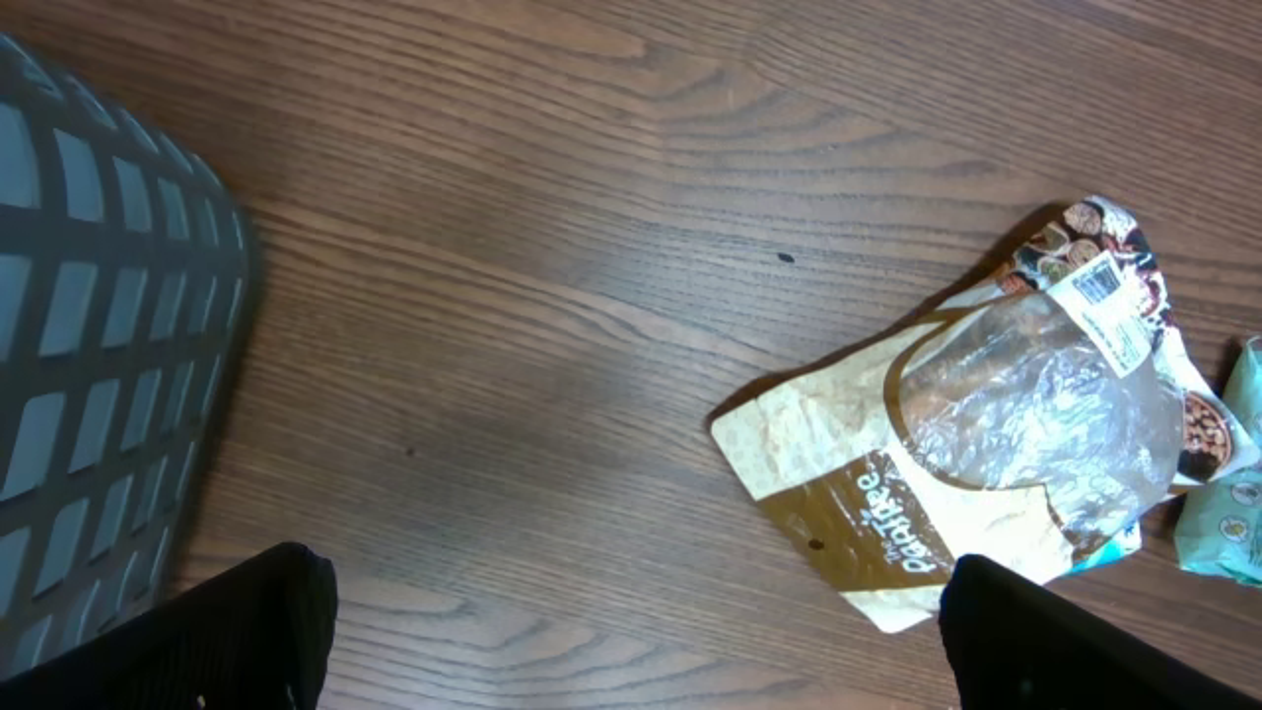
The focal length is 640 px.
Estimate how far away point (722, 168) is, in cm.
31.0
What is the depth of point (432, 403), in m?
0.306
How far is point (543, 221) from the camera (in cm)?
30.4
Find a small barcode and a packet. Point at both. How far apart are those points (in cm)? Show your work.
Small barcode: at (1097, 284), depth ~ 28.4 cm
Packet: at (982, 440), depth ~ 28.0 cm
Difference in the image plane ~ 8.8 cm
Depth difference = 28.4 - 28.0 = 0.4 cm
Distance = sqrt(difference in the image plane**2 + depth difference**2) = sqrt(8.8**2 + 0.4**2) = 8.8 cm
